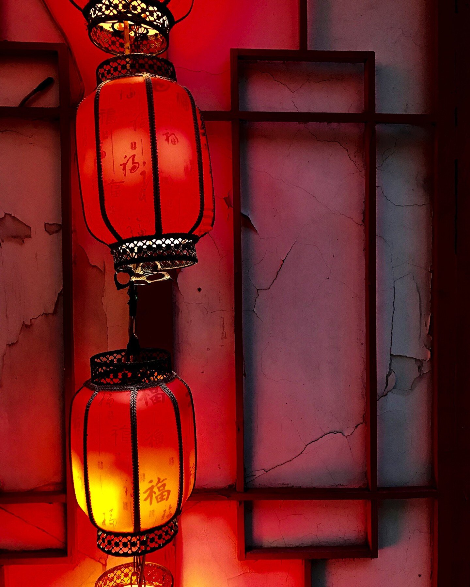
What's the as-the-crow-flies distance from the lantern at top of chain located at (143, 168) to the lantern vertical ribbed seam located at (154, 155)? 27 millimetres
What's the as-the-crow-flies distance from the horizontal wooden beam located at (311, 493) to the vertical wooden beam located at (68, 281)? 759 millimetres
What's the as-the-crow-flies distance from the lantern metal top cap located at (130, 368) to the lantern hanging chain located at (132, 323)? 102 millimetres
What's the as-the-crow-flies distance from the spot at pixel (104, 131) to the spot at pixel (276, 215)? 502 millimetres
